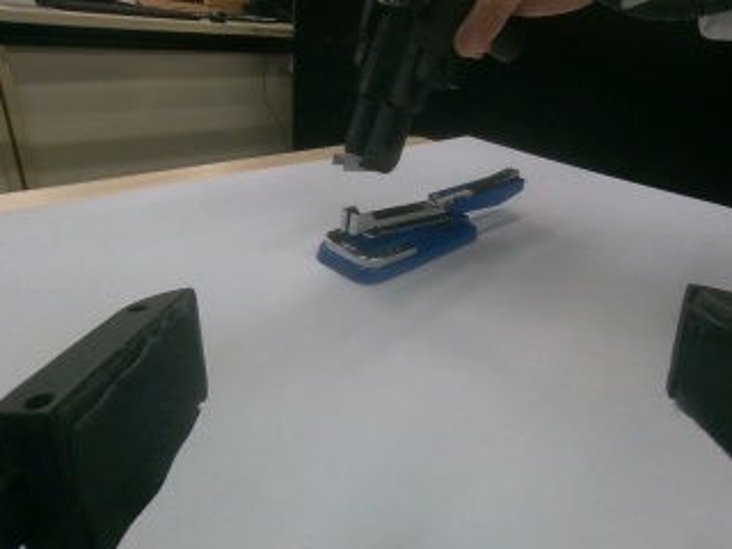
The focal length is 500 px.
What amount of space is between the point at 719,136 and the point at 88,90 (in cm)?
150.7

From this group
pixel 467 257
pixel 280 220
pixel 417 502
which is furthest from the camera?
pixel 280 220

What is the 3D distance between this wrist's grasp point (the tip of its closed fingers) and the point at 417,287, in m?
0.216

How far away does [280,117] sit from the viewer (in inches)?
71.92

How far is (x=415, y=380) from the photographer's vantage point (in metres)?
0.244

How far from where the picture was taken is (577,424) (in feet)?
0.740

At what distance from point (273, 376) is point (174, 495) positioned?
0.071 metres

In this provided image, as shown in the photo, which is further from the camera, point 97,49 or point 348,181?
point 97,49

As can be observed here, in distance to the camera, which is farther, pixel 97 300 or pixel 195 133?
pixel 195 133

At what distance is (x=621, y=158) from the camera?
83.3cm

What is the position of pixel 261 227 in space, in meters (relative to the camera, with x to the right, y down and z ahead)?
(-0.080, -0.036, 0.389)

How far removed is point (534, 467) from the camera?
20.1cm

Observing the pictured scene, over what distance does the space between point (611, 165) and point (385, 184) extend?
1.756 feet

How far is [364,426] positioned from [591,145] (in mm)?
814

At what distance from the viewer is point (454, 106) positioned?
1.015 meters

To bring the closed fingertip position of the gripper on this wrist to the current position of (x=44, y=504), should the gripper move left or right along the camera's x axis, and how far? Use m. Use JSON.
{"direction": "left", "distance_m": 0.052}

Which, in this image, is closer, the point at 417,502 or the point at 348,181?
the point at 417,502

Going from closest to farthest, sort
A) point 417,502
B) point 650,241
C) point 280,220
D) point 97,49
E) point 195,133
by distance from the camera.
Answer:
point 417,502 < point 280,220 < point 650,241 < point 97,49 < point 195,133

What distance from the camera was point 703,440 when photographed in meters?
0.222

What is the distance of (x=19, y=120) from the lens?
133.8 cm

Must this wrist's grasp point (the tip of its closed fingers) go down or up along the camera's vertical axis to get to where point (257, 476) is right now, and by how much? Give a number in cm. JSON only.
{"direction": "down", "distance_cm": 6.9}

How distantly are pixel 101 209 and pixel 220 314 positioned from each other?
0.179 meters

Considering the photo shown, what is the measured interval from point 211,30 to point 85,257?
4.568 feet

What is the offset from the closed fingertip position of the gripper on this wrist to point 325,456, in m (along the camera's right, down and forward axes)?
(-0.030, 0.065, 0.086)

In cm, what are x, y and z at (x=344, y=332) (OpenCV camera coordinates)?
(-1.2, 3.2, 27.4)

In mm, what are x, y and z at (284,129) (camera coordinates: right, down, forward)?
(-301, -541, 1862)

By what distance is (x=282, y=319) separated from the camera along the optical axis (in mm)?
282
